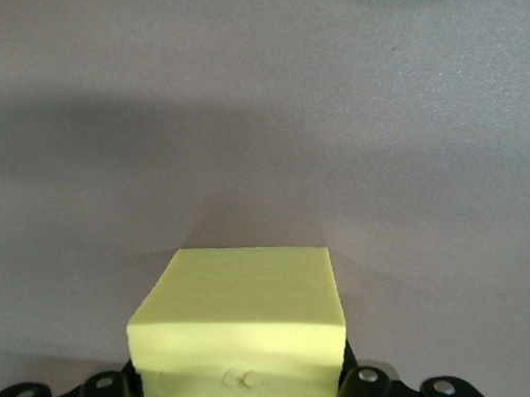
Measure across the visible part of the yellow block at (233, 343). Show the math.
Physical span ≈ 6.0 cm
Edge pixels: (128, 343), (344, 343)
Apparent span = 344 - 128 = 216 px
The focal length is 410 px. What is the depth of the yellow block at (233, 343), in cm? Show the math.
Depth = focal length * physical span / apparent span = 410 * 6.0 / 216 = 11.4 cm
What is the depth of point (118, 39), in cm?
15.4
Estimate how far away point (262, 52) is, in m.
0.152
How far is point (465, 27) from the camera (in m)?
0.147
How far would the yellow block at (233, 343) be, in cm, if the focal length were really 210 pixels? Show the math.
Depth = focal length * physical span / apparent span = 210 * 6.0 / 216 = 5.8 cm
